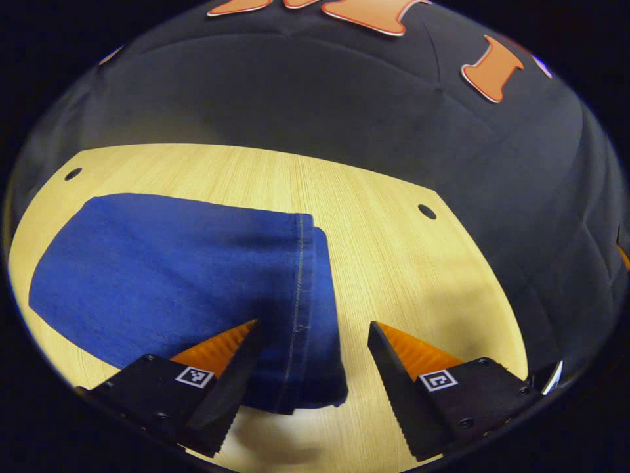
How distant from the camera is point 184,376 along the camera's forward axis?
60 millimetres

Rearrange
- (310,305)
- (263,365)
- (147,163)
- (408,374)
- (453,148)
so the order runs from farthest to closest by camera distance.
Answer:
(453,148), (147,163), (310,305), (263,365), (408,374)

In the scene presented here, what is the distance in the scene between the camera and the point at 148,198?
23.7 cm

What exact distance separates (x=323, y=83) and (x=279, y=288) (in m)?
0.408

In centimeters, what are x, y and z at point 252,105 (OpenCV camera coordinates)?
(-13.1, -30.9, 34.2)

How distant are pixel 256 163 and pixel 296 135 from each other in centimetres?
11.9

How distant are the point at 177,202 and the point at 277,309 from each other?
0.219 meters

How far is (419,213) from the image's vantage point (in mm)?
435

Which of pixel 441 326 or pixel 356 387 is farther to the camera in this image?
pixel 441 326

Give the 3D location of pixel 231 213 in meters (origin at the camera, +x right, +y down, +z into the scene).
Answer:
(-0.113, -0.036, 0.269)

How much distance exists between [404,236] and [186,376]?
372mm

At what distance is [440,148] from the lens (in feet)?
1.409

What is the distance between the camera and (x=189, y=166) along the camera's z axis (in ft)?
1.158

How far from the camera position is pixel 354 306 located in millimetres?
226

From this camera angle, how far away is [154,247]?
0.190m

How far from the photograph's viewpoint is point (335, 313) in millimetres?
207

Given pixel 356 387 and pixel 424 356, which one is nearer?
pixel 424 356

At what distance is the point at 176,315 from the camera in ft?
0.495

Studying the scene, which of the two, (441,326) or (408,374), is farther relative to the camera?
(441,326)

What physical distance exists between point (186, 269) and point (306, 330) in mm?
141

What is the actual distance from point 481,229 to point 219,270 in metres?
0.856

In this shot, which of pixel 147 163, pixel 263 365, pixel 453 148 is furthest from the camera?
pixel 453 148

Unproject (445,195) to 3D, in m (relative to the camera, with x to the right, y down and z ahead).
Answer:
(0.427, -0.155, 0.579)
